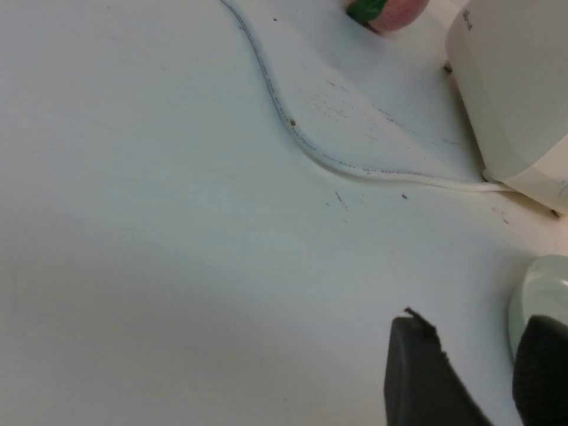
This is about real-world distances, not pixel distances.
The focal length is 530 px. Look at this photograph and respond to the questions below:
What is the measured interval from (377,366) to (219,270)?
8.7cm

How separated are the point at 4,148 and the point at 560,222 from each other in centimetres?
45.0

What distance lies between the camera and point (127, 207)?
223mm

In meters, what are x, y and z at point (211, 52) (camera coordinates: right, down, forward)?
(-0.045, -0.099, 0.331)

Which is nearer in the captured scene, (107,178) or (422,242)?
(107,178)

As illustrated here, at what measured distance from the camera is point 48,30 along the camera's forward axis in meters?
0.261

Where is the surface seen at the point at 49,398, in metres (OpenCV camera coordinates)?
(-0.072, 0.057, 0.163)

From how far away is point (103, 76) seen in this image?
0.263m

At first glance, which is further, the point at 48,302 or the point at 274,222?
the point at 274,222

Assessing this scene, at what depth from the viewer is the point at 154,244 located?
0.219 meters

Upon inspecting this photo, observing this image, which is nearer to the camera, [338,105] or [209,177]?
[209,177]

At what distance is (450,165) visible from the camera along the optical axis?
429 millimetres

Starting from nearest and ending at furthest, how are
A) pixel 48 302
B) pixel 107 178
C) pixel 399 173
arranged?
pixel 48 302
pixel 107 178
pixel 399 173

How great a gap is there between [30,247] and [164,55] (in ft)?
0.507

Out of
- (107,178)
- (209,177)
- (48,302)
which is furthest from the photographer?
(209,177)

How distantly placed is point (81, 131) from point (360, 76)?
0.855 feet

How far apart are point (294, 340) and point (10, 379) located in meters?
0.113

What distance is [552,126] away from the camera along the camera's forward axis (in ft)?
1.230

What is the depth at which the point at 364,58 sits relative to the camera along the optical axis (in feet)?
1.513

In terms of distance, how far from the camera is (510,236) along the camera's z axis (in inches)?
16.12

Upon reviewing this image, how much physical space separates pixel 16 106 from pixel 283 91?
0.175 metres

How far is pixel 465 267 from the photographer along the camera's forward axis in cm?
34.9

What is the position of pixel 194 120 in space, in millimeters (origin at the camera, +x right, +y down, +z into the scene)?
(-47, -49, 283)
